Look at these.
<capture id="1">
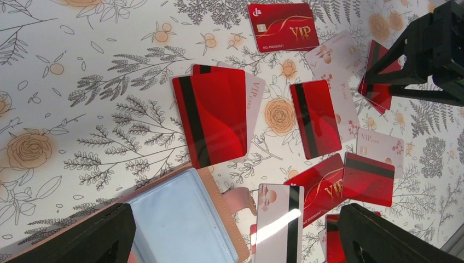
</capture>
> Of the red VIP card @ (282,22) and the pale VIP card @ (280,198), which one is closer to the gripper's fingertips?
the pale VIP card
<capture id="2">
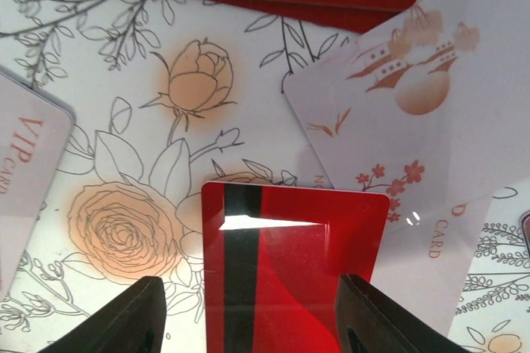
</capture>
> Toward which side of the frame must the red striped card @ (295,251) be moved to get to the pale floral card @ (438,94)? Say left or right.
right
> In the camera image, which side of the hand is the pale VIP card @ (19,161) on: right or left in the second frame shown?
left
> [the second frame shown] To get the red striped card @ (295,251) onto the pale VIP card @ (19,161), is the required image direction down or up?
up
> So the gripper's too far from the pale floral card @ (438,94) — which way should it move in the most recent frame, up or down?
up
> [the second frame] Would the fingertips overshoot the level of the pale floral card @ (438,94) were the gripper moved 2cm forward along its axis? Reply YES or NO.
YES
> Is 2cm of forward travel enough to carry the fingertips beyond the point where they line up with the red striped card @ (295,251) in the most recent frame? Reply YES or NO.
YES
